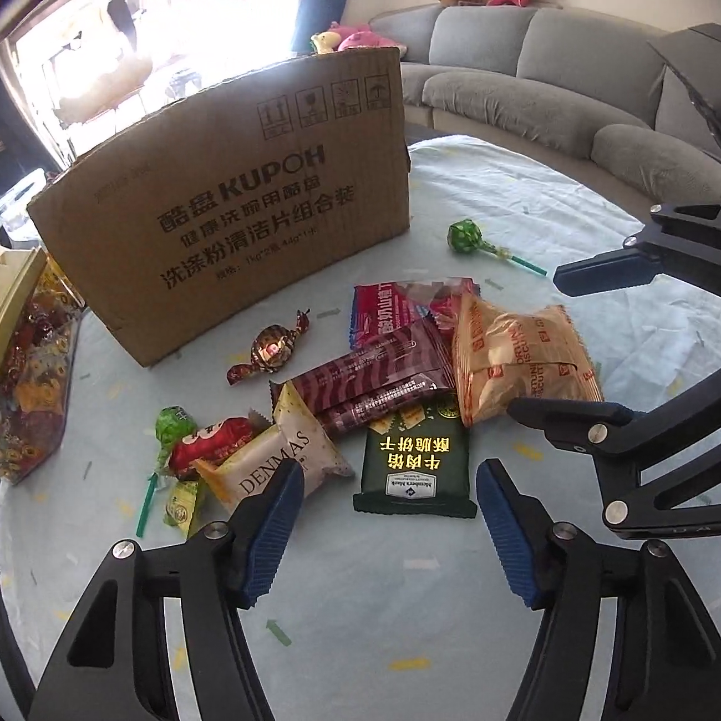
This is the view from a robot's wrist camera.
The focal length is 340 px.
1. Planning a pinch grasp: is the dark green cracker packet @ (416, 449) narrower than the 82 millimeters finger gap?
Yep.
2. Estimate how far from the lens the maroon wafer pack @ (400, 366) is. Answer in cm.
Approx. 15.9 centimeters.
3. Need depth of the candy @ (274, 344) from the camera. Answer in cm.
Approx. 18.0 centimeters.
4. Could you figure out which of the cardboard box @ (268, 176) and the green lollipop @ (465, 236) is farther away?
The green lollipop.
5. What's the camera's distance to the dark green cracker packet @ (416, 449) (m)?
Approx. 0.146 meters.
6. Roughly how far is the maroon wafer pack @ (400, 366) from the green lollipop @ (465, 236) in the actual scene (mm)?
Approx. 121 millimeters.
